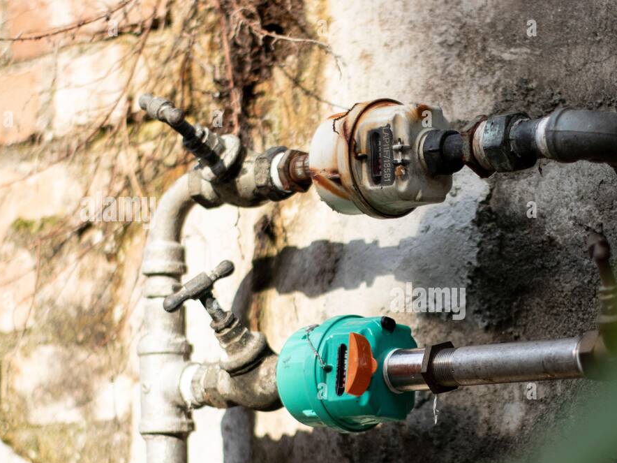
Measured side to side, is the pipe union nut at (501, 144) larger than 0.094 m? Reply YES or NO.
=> NO
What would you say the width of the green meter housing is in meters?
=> 0.10 m
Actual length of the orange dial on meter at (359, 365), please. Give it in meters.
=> 0.05 m
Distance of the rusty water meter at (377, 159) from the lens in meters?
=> 1.40 m
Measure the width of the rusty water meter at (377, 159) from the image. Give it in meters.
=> 0.10 m
